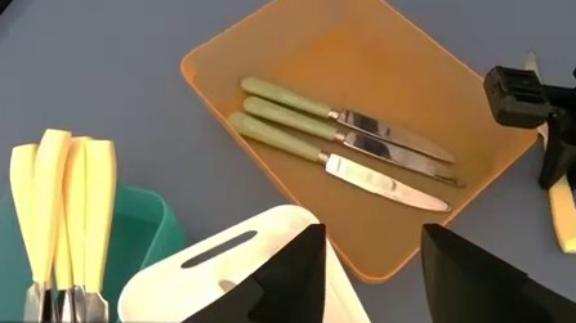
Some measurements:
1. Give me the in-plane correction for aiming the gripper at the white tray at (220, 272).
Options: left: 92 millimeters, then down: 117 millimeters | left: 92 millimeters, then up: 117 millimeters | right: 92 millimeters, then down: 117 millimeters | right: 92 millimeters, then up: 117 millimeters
left: 92 millimeters, then down: 117 millimeters
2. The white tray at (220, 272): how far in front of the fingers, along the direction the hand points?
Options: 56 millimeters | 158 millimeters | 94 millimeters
158 millimeters
